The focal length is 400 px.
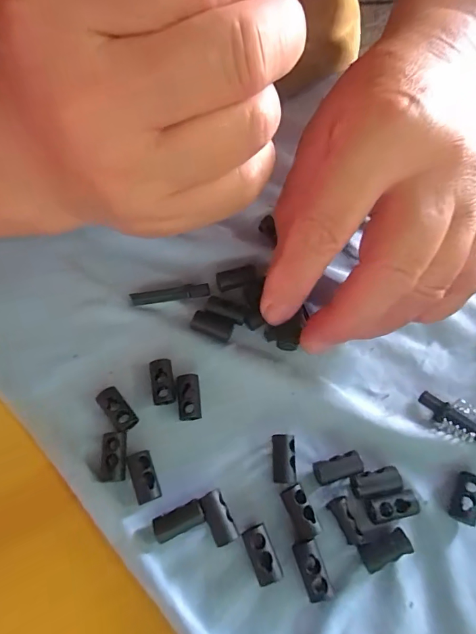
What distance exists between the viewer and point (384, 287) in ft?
0.444

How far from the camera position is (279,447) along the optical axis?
15.4 centimetres

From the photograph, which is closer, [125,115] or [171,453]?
[125,115]

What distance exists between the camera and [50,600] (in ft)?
0.454

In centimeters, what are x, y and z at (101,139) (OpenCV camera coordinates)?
(-3.5, -4.5, 10.1)

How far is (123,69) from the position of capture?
93 millimetres

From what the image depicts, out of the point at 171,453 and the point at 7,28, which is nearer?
the point at 7,28

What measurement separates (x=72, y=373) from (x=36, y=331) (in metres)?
0.025

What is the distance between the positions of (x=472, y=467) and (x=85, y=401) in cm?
15.7

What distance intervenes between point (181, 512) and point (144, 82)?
137mm

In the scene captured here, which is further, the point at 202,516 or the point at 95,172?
the point at 202,516

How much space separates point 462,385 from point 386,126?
11.5cm

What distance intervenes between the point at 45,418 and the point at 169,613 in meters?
0.084

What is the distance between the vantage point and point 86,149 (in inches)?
4.03

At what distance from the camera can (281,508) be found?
0.151 metres

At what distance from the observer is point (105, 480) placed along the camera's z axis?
0.491 ft

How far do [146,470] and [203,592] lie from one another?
4.6cm

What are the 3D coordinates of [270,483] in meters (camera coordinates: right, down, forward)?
(0.013, 0.065, 0.154)

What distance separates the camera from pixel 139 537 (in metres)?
0.142

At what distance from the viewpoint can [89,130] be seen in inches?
3.92

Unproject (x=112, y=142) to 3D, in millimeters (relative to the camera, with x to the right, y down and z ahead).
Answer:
(-32, -45, 101)
